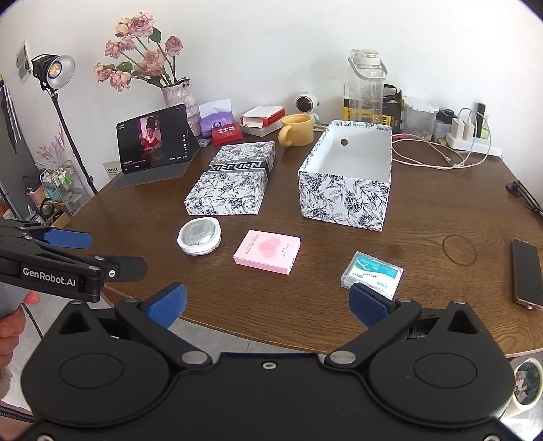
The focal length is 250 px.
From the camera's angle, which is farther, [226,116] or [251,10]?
[226,116]

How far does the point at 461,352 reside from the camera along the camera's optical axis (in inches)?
1.81

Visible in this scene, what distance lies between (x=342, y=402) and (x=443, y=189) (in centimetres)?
59.2

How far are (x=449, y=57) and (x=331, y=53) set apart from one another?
1.336ft

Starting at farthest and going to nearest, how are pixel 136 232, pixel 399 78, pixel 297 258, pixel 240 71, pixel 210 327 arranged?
pixel 240 71
pixel 399 78
pixel 136 232
pixel 297 258
pixel 210 327

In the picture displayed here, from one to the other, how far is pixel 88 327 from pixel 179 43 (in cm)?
86.8

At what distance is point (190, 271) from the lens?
0.42m

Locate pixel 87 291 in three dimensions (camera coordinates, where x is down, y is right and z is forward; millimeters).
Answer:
(36, -91, 105)

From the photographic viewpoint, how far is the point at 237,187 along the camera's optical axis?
522 mm

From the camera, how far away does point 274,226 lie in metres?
0.47

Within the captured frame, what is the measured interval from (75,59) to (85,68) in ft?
0.42

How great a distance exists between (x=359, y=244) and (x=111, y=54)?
3.215 ft

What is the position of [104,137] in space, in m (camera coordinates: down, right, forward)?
(-0.519, -0.955, 1.257)

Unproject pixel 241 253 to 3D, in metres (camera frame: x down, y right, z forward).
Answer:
(0.049, -0.033, 0.405)

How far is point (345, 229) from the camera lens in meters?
0.43

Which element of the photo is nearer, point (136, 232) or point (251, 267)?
point (251, 267)

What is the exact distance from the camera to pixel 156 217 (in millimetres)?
558

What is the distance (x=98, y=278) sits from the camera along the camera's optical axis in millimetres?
110

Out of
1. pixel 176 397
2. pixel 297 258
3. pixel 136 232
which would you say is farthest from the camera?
pixel 136 232

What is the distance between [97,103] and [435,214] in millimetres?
1609

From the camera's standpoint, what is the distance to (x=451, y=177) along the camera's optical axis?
1.619ft

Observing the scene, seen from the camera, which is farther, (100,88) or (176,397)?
(100,88)

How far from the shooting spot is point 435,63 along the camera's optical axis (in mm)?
548
